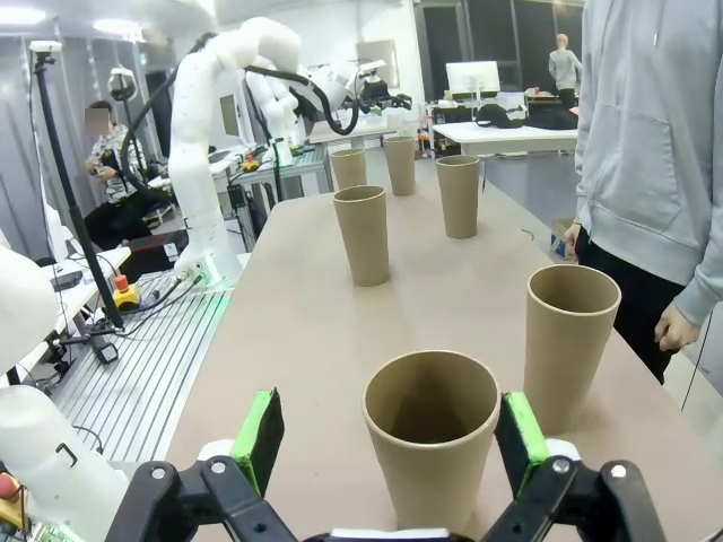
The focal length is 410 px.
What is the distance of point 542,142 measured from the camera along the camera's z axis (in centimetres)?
182.0

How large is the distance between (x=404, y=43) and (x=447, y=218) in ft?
17.68

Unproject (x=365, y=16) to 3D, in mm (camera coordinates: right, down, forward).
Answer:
(64, -3821, 4824)

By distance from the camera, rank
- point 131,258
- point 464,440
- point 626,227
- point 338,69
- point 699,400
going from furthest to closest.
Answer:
point 131,258 → point 699,400 → point 338,69 → point 626,227 → point 464,440

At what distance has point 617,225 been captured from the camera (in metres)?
0.63

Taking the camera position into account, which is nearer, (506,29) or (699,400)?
(699,400)

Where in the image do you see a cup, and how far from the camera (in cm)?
(432,446), 21.1 cm

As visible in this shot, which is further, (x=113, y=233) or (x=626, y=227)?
(x=113, y=233)

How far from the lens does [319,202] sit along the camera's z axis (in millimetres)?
1199

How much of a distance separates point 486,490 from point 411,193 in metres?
0.92

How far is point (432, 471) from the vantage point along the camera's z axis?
0.23 metres

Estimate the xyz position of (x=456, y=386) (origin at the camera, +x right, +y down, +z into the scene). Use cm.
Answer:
(7.0, 7.1, 28.6)

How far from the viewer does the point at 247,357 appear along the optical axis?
0.58 metres

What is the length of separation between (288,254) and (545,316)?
0.66m

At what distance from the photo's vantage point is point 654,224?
0.57m

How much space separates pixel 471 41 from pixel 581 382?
6.11 metres

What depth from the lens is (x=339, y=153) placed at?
102.5cm

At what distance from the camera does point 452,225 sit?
82.0 centimetres
